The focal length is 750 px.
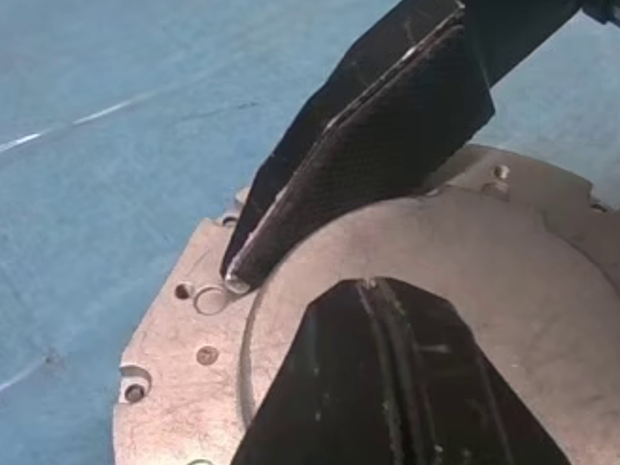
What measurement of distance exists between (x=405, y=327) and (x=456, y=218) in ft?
0.15

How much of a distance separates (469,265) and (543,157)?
0.262 ft

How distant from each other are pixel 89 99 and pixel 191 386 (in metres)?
0.12

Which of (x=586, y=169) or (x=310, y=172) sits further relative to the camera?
(x=586, y=169)

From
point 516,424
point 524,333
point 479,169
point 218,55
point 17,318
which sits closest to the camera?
point 516,424

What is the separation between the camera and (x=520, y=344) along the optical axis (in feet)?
0.35

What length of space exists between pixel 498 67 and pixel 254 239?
4.8 cm

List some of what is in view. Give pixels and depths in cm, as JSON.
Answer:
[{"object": "motor housing", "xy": [174, 403], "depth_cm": 10.9}]

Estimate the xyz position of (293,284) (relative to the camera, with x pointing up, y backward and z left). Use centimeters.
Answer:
(-0.8, -11.4, 0.2)

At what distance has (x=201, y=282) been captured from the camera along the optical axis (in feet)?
0.39

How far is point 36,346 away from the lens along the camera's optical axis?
157 millimetres

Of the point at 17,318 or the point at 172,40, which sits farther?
the point at 172,40

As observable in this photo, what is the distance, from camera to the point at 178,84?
212 mm

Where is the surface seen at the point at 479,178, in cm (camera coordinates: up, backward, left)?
(0.9, -12.8, -2.9)

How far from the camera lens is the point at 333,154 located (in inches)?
4.30

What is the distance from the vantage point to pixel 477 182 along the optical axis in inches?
5.01

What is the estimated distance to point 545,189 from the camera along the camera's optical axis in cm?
12.6

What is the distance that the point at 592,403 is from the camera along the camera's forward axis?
0.331 ft
